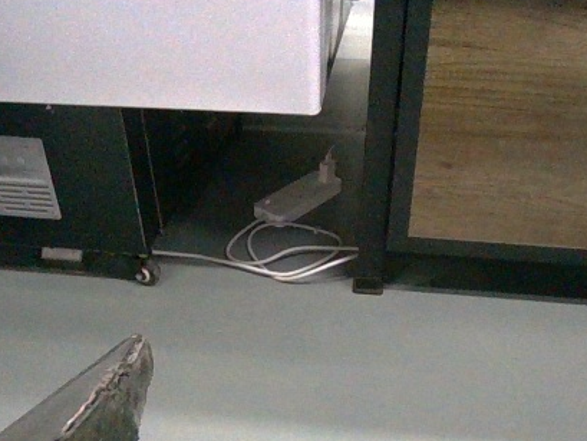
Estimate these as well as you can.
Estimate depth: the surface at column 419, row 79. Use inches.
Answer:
31.1 inches.
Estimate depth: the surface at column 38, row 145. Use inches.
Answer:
37.3 inches.
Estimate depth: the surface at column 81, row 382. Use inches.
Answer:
3.3 inches.
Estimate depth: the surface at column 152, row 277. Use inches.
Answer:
39.5 inches.
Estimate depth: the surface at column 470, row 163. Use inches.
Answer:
33.0 inches.
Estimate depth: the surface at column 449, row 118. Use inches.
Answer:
31.9 inches.
